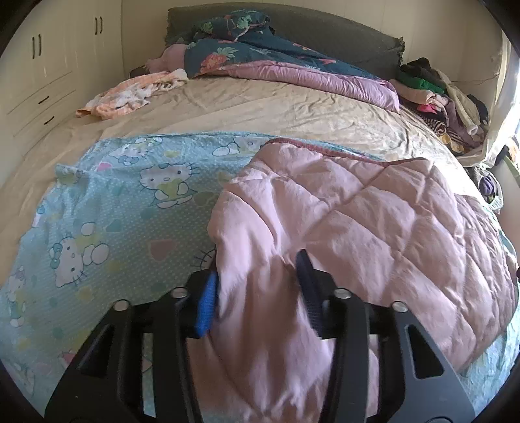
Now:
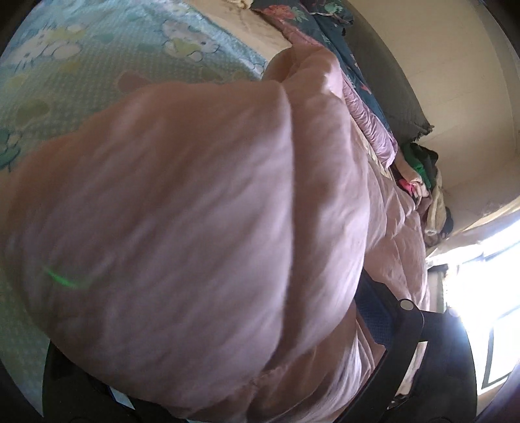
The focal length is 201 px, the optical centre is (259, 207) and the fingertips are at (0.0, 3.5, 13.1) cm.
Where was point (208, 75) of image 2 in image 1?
[201, 198]
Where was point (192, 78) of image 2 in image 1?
[194, 212]
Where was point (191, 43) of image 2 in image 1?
[172, 180]
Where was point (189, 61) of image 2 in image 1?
[181, 199]
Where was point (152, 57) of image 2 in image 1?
[157, 218]
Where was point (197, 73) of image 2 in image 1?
[193, 204]
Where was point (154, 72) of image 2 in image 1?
[168, 230]
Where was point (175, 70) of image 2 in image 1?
[178, 216]
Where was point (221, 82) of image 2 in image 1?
[214, 196]
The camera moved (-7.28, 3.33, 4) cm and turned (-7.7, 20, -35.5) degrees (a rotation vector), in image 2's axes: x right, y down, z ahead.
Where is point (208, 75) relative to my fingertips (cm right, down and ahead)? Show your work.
In image 1: (201, 198)
Lens distortion: too large to triangulate
Estimated depth ≈ 18.5 cm
Right of the camera ≈ -5.8 cm
Down from the camera ≈ -14.9 cm
Offset = (right, down, depth) − fingertips = (-5.8, -14.9, 18.5) − (0.0, 3.5, 13.1) = (-5.8, -18.4, 5.4) cm
Would closing now pinch that exact spot? no
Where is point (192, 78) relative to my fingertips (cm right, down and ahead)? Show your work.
In image 1: (194, 212)
Lens distortion: too large to triangulate
Estimated depth ≈ 16.7 cm
Right of the camera ≈ -6.9 cm
Down from the camera ≈ -13.2 cm
Offset = (right, down, depth) − fingertips = (-6.9, -13.2, 16.7) − (0.0, 3.5, 13.1) = (-6.9, -16.7, 3.6) cm
Would closing now pinch that exact spot? no
